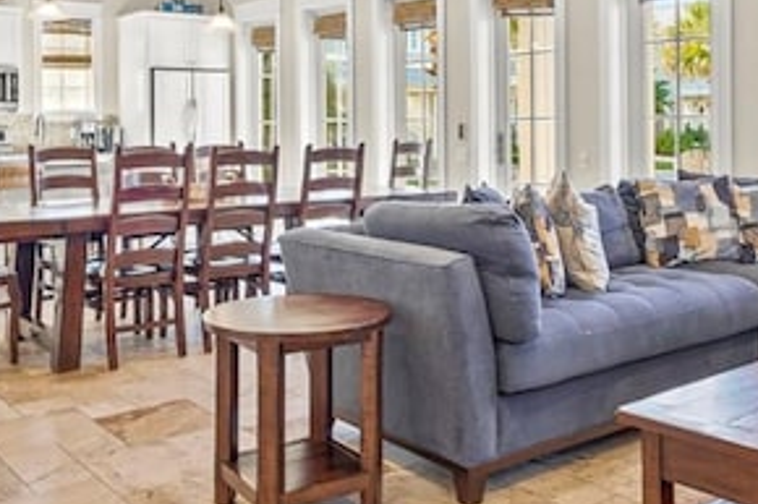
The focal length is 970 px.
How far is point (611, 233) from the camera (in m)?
4.336
